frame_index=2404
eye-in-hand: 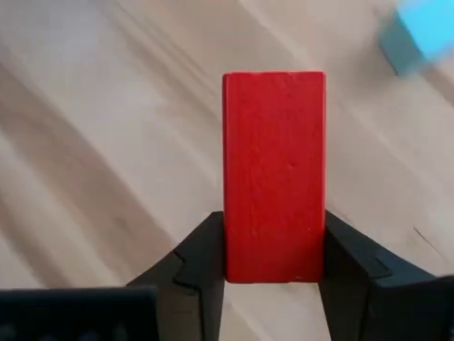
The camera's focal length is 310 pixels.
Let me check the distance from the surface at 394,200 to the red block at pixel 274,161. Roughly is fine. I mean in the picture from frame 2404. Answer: 13 cm
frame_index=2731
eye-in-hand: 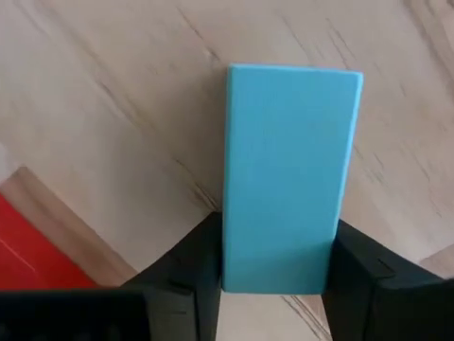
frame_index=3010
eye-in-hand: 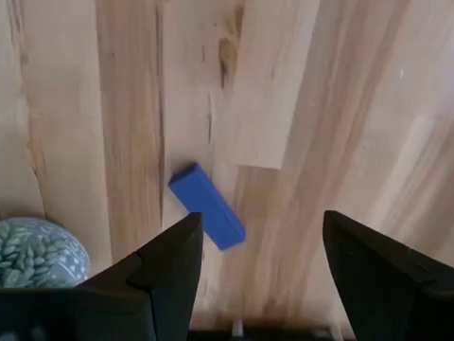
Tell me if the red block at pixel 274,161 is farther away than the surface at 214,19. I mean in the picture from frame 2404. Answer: Nope
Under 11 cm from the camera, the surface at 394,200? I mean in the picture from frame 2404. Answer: Nope
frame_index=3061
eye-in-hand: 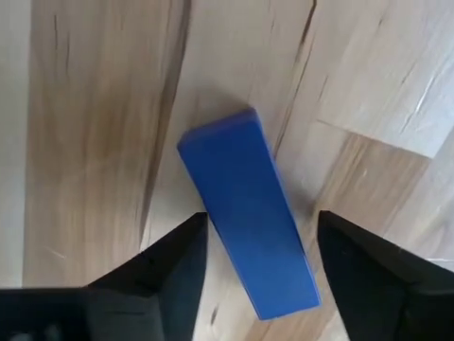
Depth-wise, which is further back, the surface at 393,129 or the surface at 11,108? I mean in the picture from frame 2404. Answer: The surface at 11,108
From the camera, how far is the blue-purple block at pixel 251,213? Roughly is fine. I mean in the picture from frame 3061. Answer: 10 cm
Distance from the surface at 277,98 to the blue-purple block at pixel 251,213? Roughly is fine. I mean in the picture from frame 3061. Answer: 4 cm
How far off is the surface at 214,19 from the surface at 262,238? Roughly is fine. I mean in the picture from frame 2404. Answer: 17 cm
